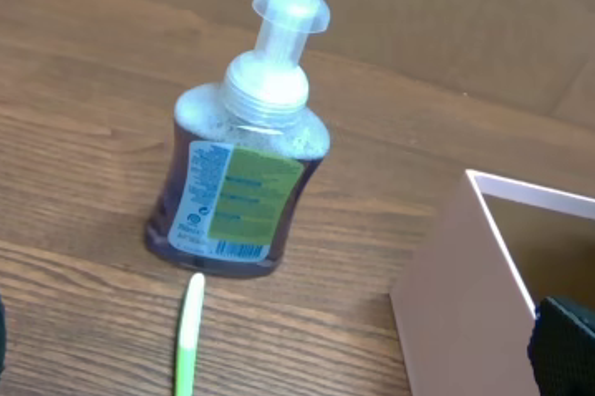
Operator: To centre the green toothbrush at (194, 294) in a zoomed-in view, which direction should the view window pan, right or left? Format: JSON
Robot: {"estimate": "left"}
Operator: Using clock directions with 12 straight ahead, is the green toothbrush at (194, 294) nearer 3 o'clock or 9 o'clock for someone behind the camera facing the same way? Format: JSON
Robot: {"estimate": "9 o'clock"}
